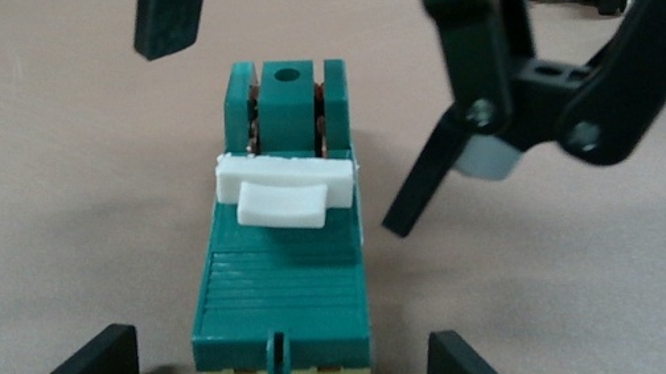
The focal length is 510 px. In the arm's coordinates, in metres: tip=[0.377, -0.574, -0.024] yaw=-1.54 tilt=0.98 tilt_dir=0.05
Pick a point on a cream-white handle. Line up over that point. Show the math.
Cream-white handle: at (284, 192)
Where the gripper would land: (286, 348)
Gap right in the image ≈ 0.003 m
Gap up in the image ≈ 0.012 m
Image right, in the arm's axes = (cos(yaw), sin(yaw)) = (cos(-1.54), sin(-1.54)) = (0.031, -1.000)
Image up, in the arm's axes = (-sin(yaw), cos(yaw)) = (1.000, 0.031)
Move = gap right × image right + gap up × image up = 0.003 × (0.031, -1.000) + 0.012 × (1.000, 0.031) = (0.012, -0.003) m
Target = tip + move = (0.377, -0.574) + (0.012, -0.003) = (0.389, -0.577) m
Distance to move = √(0.012² + (-0.003)²) = 0.012 m
Lined up to begin with (within 0.02 m)? 0.012 < 0.02, so yes
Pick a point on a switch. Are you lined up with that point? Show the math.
Switch: at (284, 282)
Where the gripper would land: (286, 348)
Gap right in the image ≈ 0.003 m
Gap up in the image ≈ -0.006 m, after correcting for the viewing angle (in raw pixels, the point is above the landing spot)
Image right, in the arm's axes = (cos(yaw), sin(yaw)) = (cos(-1.54), sin(-1.54)) = (0.031, -1.000)
Image up, in the arm's axes = (-sin(yaw), cos(yaw)) = (1.000, 0.031)
Move = gap right × image right + gap up × image up = 0.003 × (0.031, -1.000) + (-0.006) × (1.000, 0.031) = (-0.006, -0.003) m
Target = tip + move = (0.377, -0.574) + (-0.006, -0.003) = (0.371, -0.577) m
Distance to move = √((-0.006)² + (-0.003)²) = 0.007 m
Lined up (within 0.02 m)? 0.007 < 0.02, so yes
